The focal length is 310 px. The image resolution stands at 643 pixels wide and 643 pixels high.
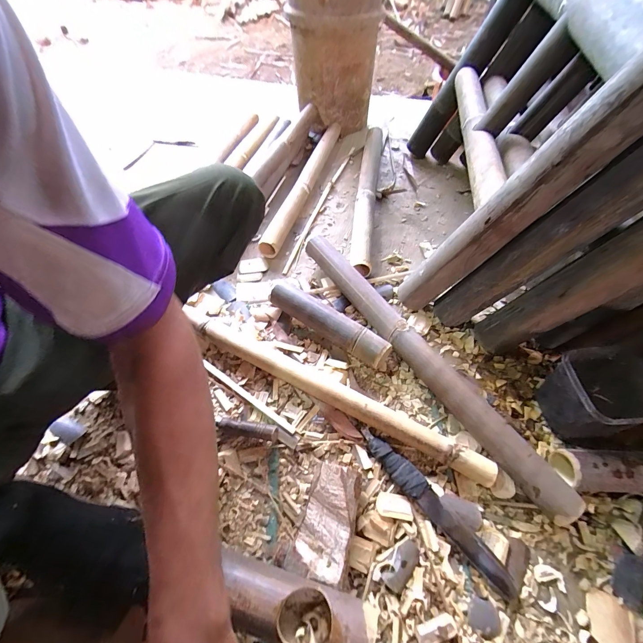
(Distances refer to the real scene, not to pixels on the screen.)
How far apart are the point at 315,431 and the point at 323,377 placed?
92 mm

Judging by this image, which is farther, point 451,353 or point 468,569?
point 451,353

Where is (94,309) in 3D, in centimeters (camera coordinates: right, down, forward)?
(-15.7, -0.8, 22.5)

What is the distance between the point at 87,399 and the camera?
57.5 cm

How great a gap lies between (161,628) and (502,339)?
1.863ft

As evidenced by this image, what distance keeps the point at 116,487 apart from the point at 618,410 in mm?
757

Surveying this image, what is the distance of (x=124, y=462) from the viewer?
51.7 centimetres

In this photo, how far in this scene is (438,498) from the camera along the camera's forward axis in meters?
0.46

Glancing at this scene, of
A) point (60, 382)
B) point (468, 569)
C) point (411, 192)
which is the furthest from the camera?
point (411, 192)

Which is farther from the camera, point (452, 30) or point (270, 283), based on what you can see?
point (452, 30)

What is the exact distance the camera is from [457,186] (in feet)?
2.96

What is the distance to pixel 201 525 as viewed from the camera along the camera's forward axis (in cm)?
25.2

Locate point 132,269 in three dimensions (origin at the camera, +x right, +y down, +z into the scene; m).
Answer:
(-0.138, -0.038, 0.236)

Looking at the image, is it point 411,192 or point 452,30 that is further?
point 452,30

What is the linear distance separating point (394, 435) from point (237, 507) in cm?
26.5

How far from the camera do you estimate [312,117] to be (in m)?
1.09

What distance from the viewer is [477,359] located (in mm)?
593

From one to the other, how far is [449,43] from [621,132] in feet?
7.99

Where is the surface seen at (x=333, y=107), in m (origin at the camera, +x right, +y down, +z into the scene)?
(0.043, -0.725, 1.072)

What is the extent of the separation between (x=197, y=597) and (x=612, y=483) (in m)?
0.54

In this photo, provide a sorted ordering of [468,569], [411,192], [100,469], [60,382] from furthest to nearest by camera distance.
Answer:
1. [411,192]
2. [100,469]
3. [468,569]
4. [60,382]

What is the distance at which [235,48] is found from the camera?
210.5cm

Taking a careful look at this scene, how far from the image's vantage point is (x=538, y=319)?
487 mm
